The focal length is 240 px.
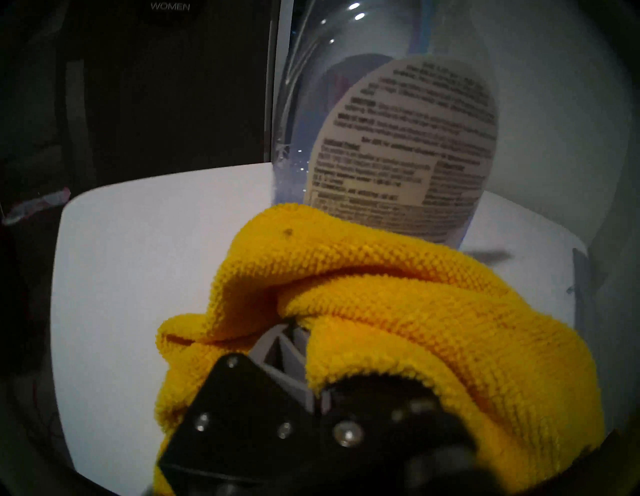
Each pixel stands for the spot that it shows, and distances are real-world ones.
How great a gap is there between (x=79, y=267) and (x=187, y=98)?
105.4cm

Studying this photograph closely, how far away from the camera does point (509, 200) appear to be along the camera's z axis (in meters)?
0.440

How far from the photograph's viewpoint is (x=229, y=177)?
0.324 metres

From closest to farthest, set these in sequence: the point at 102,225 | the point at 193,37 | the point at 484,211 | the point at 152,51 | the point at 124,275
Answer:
the point at 124,275 < the point at 102,225 < the point at 484,211 < the point at 152,51 < the point at 193,37

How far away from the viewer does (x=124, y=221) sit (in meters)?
0.203

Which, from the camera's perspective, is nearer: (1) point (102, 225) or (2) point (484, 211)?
(1) point (102, 225)

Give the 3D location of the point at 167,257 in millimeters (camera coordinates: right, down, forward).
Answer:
(-113, 6, 172)

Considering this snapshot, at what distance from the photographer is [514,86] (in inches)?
15.51

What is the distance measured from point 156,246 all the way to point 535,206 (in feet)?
2.042

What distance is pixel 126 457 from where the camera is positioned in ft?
0.229

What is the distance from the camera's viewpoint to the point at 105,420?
7.9 centimetres

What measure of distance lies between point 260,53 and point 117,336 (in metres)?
1.313

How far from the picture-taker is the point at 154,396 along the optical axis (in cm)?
9.4

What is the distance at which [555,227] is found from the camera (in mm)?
361

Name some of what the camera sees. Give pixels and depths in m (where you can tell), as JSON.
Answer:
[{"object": "mustard-yellow microfibre cloth", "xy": [408, 311]}, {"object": "dark door marked WOMEN", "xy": [170, 7]}, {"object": "white rounded bench", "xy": [139, 260], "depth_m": 0.165}, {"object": "clear spray bottle", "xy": [398, 145]}]

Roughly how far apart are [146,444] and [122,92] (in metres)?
1.146

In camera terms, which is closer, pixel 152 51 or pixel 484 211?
pixel 484 211

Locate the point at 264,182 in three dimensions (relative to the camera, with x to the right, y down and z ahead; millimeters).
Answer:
(-73, -90, 324)
